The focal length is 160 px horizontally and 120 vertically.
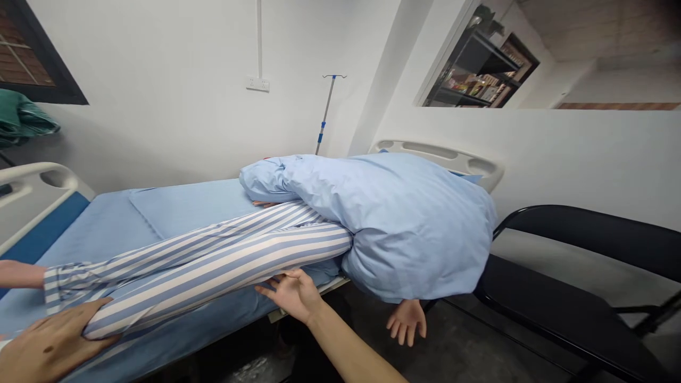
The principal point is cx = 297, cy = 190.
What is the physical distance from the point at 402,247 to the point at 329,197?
0.803 feet

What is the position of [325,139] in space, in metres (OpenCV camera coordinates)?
(0.263, -0.645, 1.564)

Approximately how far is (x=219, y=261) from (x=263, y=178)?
0.491m

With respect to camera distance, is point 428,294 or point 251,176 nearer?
point 428,294

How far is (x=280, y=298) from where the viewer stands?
1.035 feet

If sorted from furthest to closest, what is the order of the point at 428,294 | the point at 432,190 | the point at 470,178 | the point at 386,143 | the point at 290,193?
the point at 386,143 > the point at 470,178 > the point at 290,193 > the point at 432,190 > the point at 428,294

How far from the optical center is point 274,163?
78.0 cm

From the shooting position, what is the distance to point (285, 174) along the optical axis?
66.6cm

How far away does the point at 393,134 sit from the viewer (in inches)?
53.39

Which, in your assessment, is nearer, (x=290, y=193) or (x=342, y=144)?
(x=290, y=193)

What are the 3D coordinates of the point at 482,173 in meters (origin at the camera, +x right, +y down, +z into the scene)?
(1.164, -0.147, 1.038)

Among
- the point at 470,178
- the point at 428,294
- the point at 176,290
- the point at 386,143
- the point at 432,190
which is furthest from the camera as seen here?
the point at 386,143

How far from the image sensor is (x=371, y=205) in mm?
433

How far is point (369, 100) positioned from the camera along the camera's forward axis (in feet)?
4.145

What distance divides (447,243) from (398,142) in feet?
4.202

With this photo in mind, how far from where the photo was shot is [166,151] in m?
1.483

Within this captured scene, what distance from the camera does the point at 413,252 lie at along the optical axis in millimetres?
385

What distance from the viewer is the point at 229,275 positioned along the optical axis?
27.7 cm

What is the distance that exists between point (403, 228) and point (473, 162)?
46.28 inches

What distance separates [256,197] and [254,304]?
57.6 cm

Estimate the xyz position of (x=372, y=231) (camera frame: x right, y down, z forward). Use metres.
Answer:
(0.184, 0.130, 0.406)

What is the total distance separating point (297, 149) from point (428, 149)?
104.4 centimetres

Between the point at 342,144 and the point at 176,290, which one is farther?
the point at 342,144
